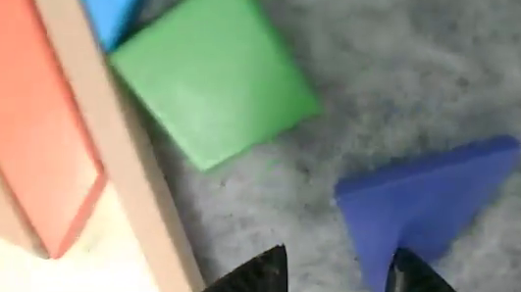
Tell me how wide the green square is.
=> Maybe 36 millimeters.
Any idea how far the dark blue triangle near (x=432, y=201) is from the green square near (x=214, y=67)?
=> Just about 65 millimeters.
